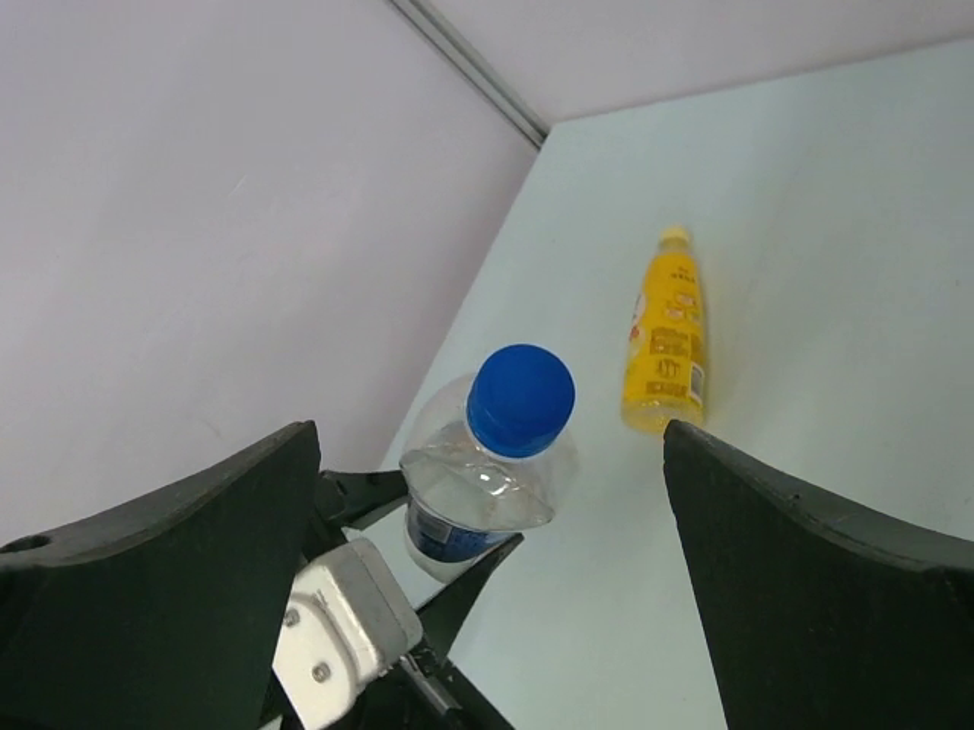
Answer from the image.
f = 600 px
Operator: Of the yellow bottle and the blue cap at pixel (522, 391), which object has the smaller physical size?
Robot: blue cap
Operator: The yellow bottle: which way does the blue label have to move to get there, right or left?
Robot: right
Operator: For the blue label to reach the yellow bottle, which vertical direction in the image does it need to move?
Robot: up
